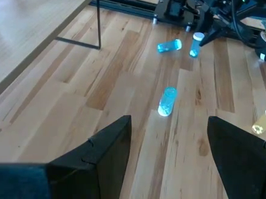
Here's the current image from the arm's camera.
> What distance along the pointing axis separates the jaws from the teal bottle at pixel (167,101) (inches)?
9.2
